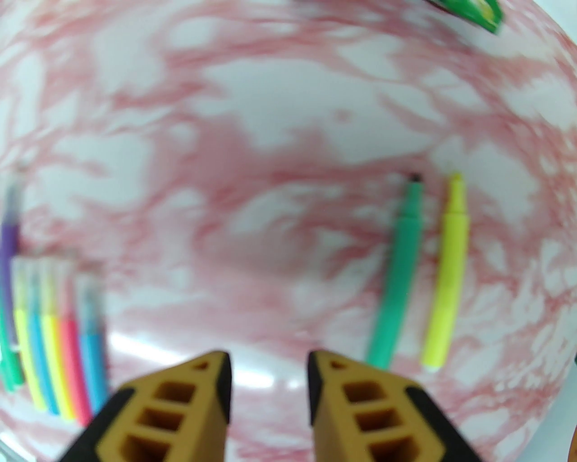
[request] depth of the green pen at pixel x=399, y=270
Report lengths in inches. Answer in JSON.
[reply] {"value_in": 6}
[request] Do you think point x=138, y=386 or the yellow pen at pixel x=446, y=276 is closer to the camera? Answer in JSON.
[reply] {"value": "point x=138, y=386"}
[request] What depth would a depth sensor at the camera report for point x=84, y=358, in inches? Answer in JSON.
[reply] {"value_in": 6}
[request] What's the distance from my viewpoint to point x=454, y=24, in inches? Answer in JSON.
[reply] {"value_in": 6}
[request] Estimate depth: point x=395, y=189. Report lengths in inches. Answer in JSON.
[reply] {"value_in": 6}
[request] What depth does the camera see point x=282, y=413 at, in inches? Answer in JSON.
[reply] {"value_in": 6}
